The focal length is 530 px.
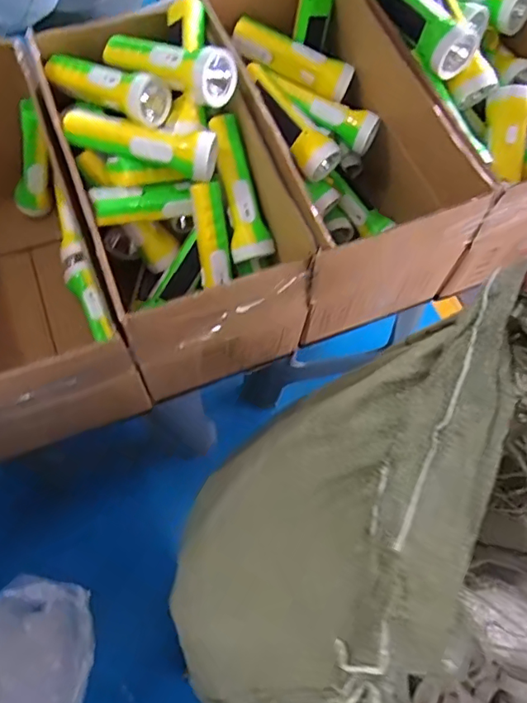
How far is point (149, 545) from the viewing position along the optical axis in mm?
1107

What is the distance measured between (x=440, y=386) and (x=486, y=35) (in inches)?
22.40

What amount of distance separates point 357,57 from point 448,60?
0.459 feet

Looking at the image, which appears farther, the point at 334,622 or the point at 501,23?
the point at 501,23

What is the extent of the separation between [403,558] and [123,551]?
0.874 metres

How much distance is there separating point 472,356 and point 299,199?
26.5 cm

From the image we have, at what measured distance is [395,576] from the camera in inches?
13.52

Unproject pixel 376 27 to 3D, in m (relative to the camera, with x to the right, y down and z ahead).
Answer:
(0.131, -0.375, 0.610)

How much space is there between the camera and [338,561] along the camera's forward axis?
422 mm

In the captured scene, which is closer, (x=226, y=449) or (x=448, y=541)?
(x=448, y=541)

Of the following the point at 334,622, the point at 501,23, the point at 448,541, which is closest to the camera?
the point at 448,541

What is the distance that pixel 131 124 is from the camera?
588 millimetres

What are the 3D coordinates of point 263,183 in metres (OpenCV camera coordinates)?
(0.000, -0.194, 0.607)

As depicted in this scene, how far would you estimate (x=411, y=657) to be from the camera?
1.139 ft

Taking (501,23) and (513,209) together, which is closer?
(513,209)

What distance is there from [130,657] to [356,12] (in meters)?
1.166

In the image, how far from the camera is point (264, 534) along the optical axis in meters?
0.452

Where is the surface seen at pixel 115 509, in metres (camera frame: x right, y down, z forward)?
(-0.300, 0.318, 1.065)

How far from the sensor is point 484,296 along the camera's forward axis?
347 mm

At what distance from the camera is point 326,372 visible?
43.14 inches

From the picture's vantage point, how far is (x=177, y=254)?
2.258ft

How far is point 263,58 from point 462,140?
0.302 metres

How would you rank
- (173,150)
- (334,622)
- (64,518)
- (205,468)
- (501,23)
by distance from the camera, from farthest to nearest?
(205,468)
(64,518)
(501,23)
(173,150)
(334,622)
